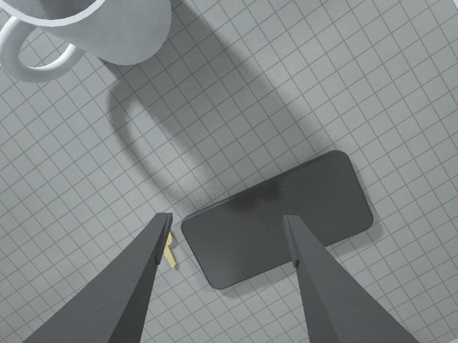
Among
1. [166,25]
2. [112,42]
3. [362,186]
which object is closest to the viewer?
[112,42]

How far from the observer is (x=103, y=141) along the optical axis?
22.4 cm

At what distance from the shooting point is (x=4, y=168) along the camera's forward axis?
0.232m

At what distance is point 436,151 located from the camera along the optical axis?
214mm

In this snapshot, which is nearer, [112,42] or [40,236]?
[112,42]

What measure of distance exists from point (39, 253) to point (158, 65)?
19.7cm

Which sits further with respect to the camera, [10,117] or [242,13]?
[10,117]

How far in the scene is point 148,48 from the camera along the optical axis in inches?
7.75

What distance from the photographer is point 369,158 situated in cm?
21.8

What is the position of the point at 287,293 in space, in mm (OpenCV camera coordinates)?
(52, 108, 240)

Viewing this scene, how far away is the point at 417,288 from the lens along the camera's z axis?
23.4 centimetres

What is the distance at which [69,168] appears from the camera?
0.229 meters

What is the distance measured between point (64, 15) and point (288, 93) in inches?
6.71

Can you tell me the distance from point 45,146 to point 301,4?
0.768 ft

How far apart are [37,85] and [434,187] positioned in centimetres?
33.2

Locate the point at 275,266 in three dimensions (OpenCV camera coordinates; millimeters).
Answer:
(39, 80, 228)

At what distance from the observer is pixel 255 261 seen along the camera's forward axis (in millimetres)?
228
